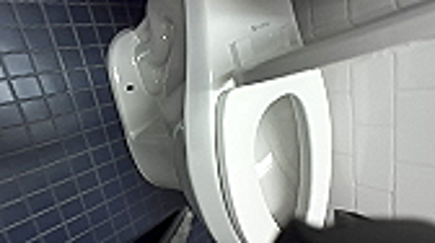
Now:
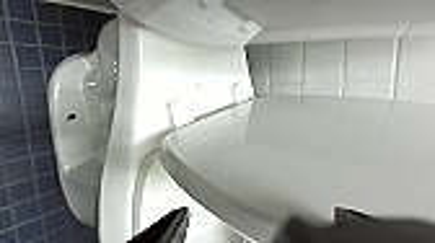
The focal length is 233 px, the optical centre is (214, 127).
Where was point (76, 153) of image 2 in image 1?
[138, 121]
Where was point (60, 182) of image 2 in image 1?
[129, 147]
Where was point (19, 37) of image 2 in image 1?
[77, 20]
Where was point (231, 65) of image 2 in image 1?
[280, 8]
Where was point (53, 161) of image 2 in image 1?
[120, 128]
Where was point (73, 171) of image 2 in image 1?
[138, 137]
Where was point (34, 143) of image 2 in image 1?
[104, 113]
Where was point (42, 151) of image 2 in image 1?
[112, 120]
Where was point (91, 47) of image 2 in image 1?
[136, 21]
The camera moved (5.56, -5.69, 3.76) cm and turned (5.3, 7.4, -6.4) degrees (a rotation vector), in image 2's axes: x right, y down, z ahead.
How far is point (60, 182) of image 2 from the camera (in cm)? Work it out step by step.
In image 1: (129, 147)
Lens distortion: small
Without the rotation = (129, 147) rotated by (-5.3, -7.4, 6.4) degrees = (89, 159)
Shift in x = 89 - 60 = 29 px
Pixels from centre = 89 - 214 = -125 px
Depth = (focal length · move right - pixels from centre · move ahead) / shift = (233 · 5.56 - (-125) · 3.76) / 29 = (1295.48 - (-470)) / 29 = 1765.48 / 29 = 60.9 cm
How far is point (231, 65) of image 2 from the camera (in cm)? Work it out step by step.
In image 1: (280, 8)
Lens distortion: small
Without the rotation = (280, 8) rotated by (-5.3, -7.4, 6.4) degrees = (257, 43)
Shift in x = 257 - 231 = 26 px
Pixels from centre = 257 - 214 = 43 px
Depth = (focal length · move right - pixels from centre · move ahead) / shift = (233 · 5.56 - 43 · 3.76) / 26 = (1295.48 - 161.68) / 26 = 1133.8 / 26 = 43.6 cm
